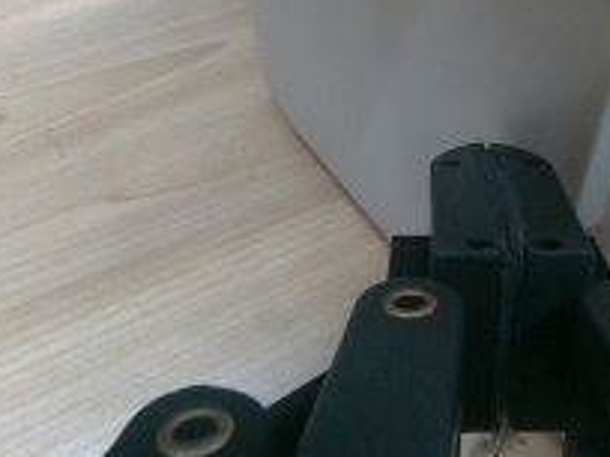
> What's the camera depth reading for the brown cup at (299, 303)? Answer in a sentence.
I can't answer that: there isn't a brown cup in the photo.
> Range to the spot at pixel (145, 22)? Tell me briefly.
Somewhere near 0.248 metres.
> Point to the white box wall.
(420, 13)
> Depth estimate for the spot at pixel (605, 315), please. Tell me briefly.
Around 0.067 metres.
